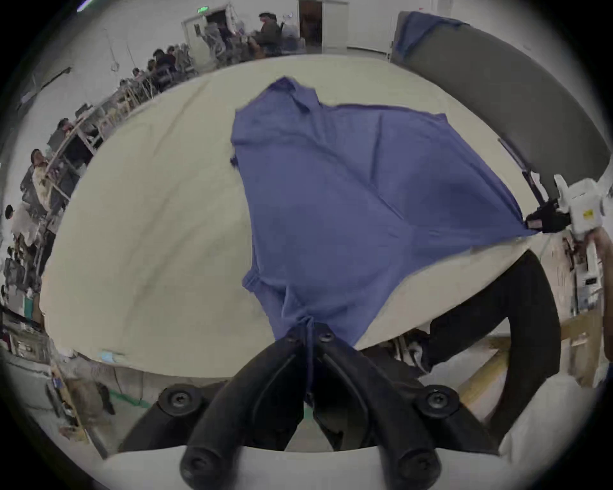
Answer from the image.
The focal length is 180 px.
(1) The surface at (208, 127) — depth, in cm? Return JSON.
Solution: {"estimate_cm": 32.1}
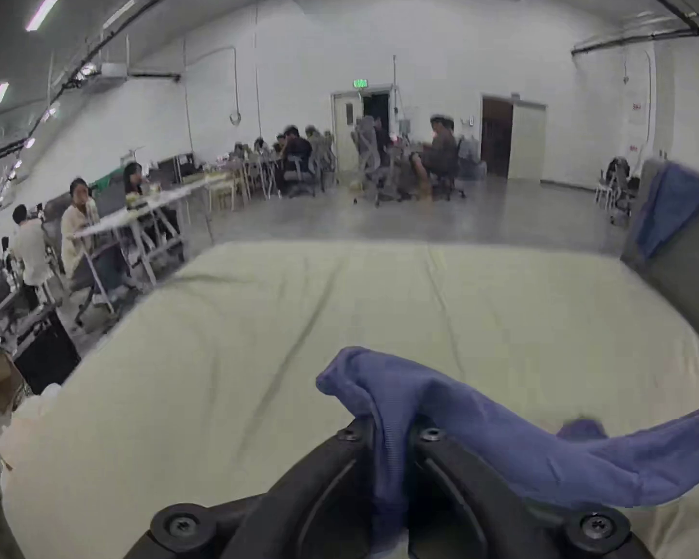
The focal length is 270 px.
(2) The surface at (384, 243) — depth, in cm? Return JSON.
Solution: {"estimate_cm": 109.2}
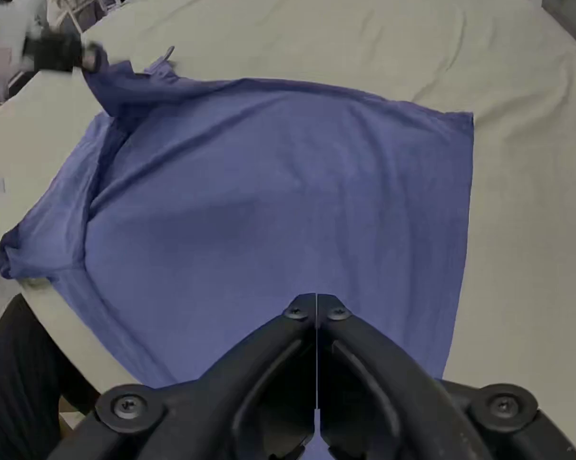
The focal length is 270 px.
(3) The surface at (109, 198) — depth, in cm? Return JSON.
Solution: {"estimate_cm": 29.8}
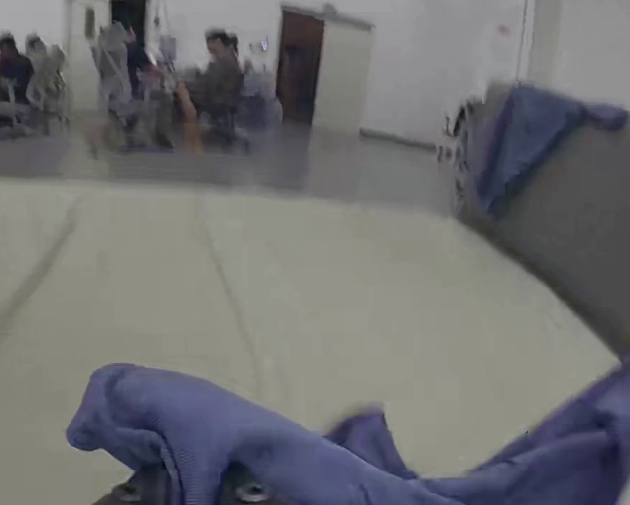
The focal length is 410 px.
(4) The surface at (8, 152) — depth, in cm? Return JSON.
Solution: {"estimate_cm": 312.2}
